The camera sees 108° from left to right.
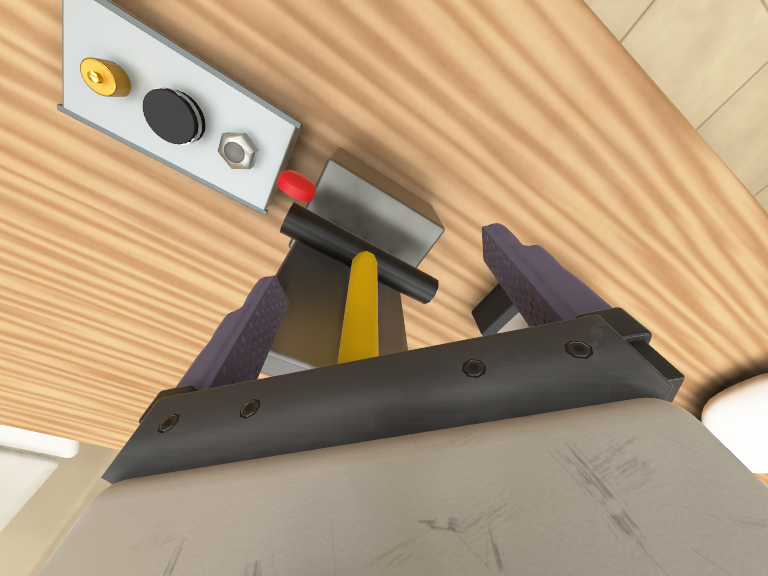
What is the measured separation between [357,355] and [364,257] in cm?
10.5

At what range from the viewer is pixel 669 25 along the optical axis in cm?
83.6

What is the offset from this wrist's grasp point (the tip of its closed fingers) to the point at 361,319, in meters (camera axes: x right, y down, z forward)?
(-0.010, 0.029, 0.009)

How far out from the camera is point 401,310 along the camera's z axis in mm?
272

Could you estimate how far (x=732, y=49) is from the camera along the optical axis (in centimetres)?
87.1

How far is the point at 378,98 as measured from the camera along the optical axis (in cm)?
28.5

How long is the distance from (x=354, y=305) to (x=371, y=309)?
1.1 cm

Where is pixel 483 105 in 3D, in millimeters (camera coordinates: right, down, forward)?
(103, -189, 291)

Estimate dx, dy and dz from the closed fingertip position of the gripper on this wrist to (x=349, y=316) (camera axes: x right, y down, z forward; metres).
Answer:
(-0.018, 0.028, 0.015)

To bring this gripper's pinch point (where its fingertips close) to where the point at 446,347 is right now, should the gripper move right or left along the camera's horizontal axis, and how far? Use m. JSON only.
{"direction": "right", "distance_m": 0.017}

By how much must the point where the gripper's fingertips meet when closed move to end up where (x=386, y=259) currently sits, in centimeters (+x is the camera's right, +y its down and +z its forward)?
(0.5, -1.3, 9.1)

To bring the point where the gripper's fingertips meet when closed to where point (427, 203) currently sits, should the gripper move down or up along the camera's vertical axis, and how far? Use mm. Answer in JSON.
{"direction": "up", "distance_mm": 90}

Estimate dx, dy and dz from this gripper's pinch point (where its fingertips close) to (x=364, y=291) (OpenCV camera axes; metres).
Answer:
(-0.010, 0.014, 0.033)

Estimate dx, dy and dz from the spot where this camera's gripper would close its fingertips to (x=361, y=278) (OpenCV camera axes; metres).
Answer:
(-0.013, 0.004, 0.048)

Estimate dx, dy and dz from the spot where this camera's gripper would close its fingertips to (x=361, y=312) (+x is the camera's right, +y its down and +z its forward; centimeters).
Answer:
(-1.0, 2.6, 1.5)

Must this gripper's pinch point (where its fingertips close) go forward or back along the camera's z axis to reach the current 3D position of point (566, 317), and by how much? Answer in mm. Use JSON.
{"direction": "back", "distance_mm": 72}

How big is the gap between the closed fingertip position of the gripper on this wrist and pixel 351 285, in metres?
0.050

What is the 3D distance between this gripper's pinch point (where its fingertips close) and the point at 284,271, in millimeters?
101

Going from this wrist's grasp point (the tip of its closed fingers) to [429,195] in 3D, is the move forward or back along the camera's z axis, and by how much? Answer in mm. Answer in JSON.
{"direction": "forward", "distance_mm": 188}

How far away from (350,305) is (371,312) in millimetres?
15
